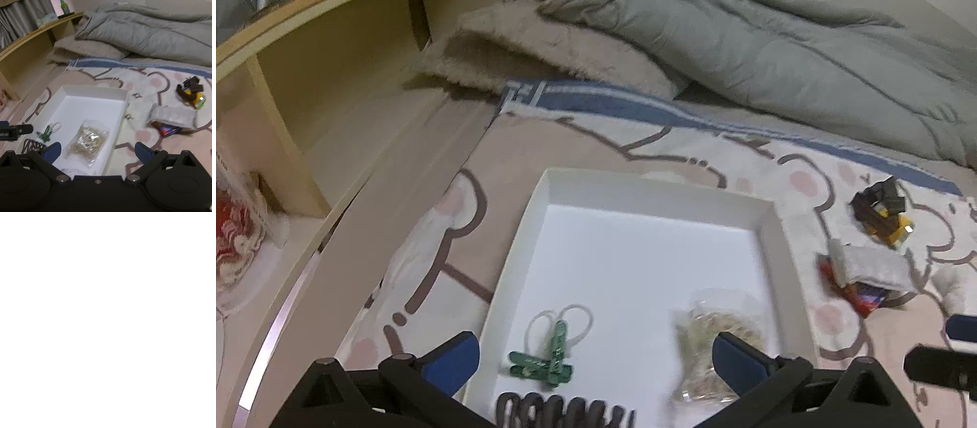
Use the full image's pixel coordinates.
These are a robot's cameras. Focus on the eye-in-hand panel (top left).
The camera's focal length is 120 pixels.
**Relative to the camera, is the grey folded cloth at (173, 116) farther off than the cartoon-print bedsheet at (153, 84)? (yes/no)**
No

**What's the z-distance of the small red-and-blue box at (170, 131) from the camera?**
10.8 inches

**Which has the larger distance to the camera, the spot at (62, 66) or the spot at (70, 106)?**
The spot at (62, 66)

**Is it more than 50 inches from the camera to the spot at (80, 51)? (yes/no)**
No

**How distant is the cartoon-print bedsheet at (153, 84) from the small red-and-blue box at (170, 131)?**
7.9 inches

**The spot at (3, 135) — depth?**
4.7 inches

